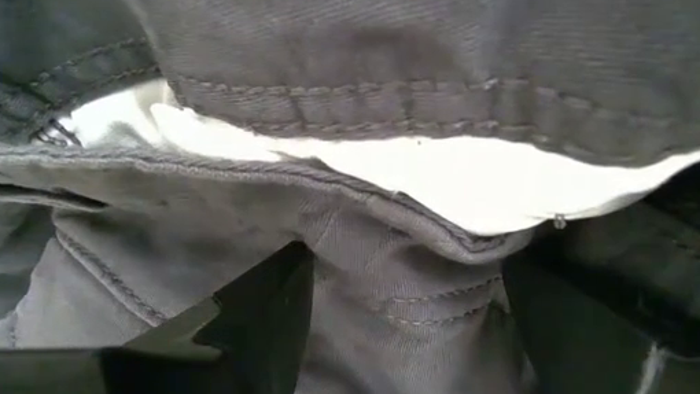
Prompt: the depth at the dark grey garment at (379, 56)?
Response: 0.059 meters

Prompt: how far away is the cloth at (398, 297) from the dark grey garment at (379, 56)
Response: 0.055 meters

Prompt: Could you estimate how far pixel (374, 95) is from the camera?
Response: 0.064 meters

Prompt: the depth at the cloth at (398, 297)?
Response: 0.096 meters

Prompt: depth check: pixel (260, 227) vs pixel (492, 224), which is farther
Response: pixel (260, 227)

